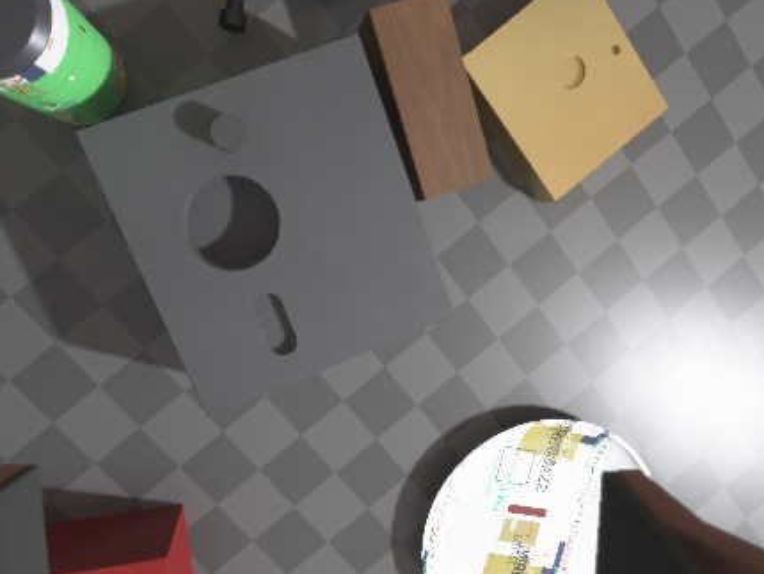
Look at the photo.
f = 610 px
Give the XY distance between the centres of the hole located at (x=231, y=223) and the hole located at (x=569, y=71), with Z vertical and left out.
22.5 centimetres.
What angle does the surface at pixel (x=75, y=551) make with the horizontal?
90 deg.
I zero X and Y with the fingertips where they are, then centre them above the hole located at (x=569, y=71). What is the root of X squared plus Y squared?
22.8 centimetres.
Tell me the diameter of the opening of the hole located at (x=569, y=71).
2.1 centimetres.
